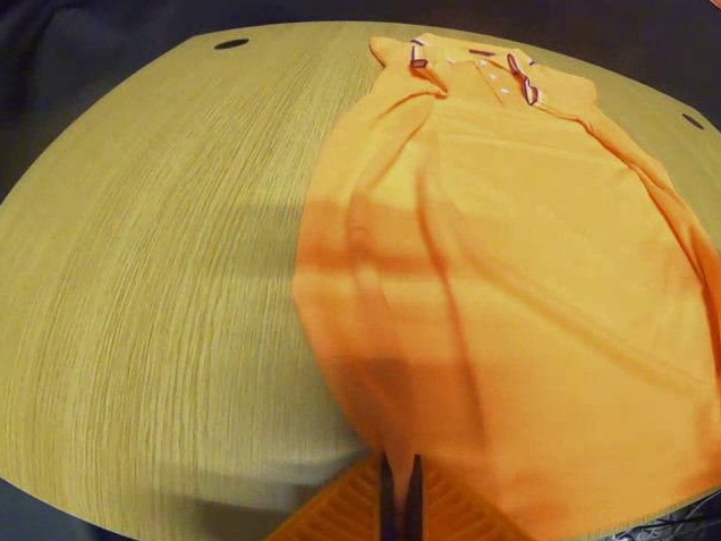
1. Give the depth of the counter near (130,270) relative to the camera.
19.1 centimeters
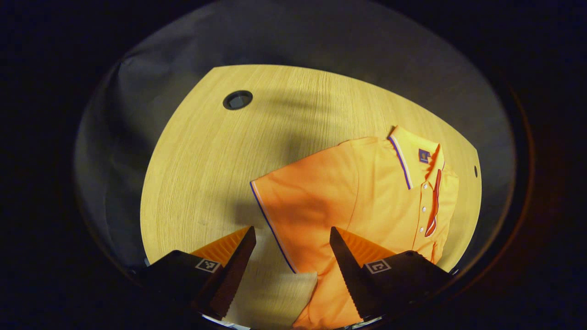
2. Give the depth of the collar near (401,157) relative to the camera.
20.0 centimeters
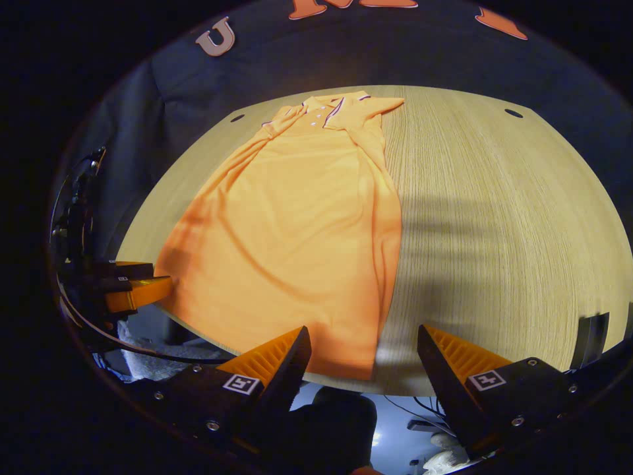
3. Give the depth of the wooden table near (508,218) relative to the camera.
14.8 centimeters
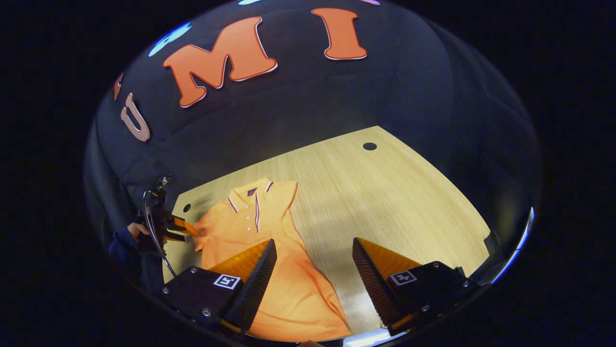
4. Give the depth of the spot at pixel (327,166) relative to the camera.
49.3 centimeters
